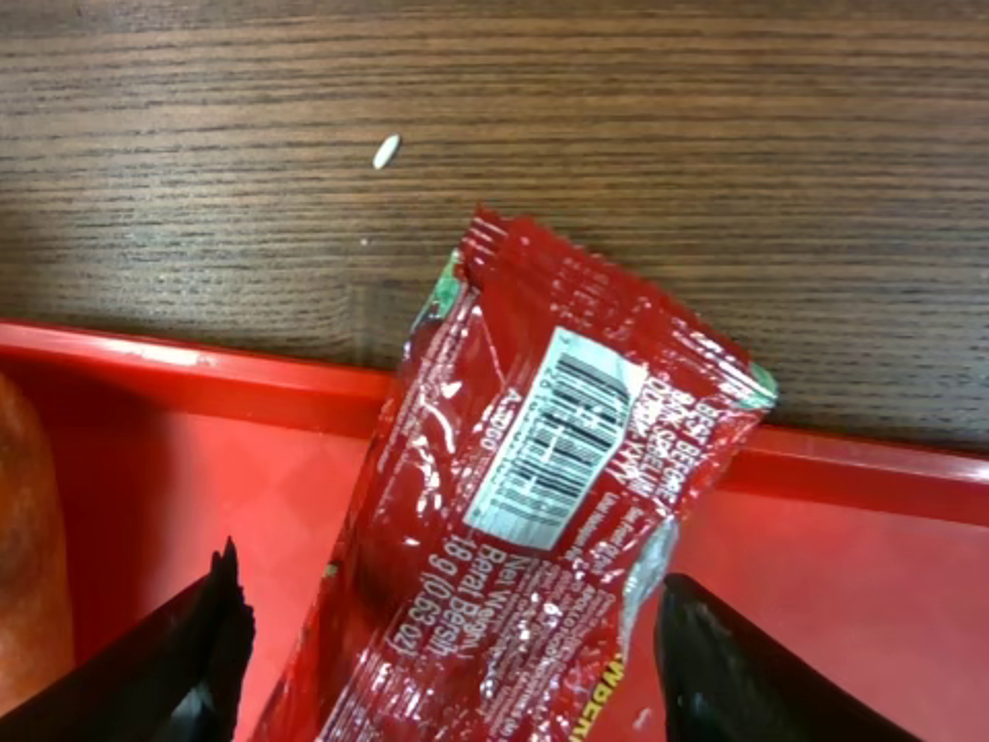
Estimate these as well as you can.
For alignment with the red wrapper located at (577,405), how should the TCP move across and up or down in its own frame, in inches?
Right 0.8 in, up 0.9 in.
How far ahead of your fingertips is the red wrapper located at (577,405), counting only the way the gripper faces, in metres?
0.020 m.
